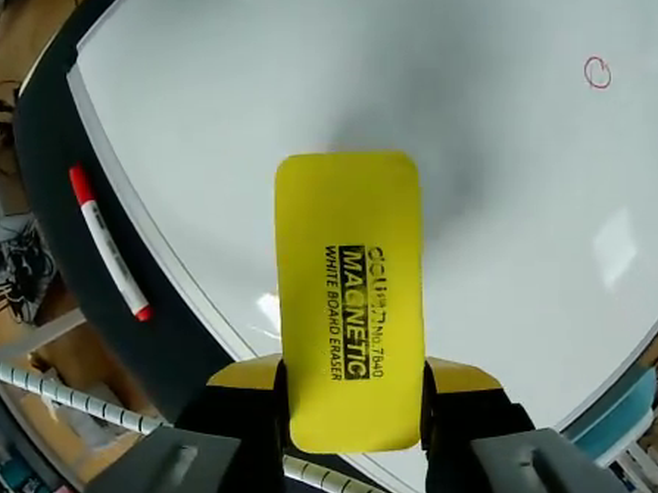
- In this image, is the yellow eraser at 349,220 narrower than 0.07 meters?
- yes
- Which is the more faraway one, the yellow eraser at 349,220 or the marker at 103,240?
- the marker
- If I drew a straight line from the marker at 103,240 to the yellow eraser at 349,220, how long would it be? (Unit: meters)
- around 0.218 meters
